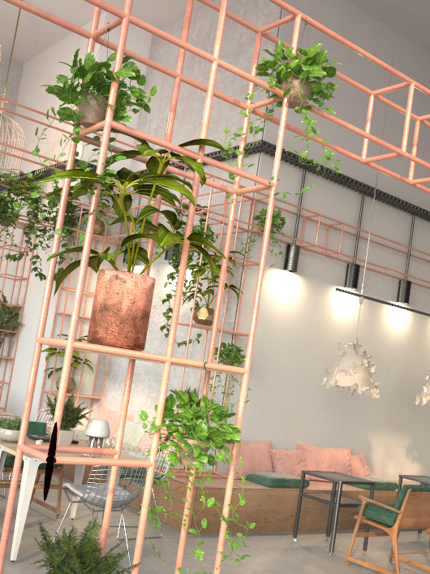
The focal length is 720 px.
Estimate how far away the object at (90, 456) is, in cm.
630.9
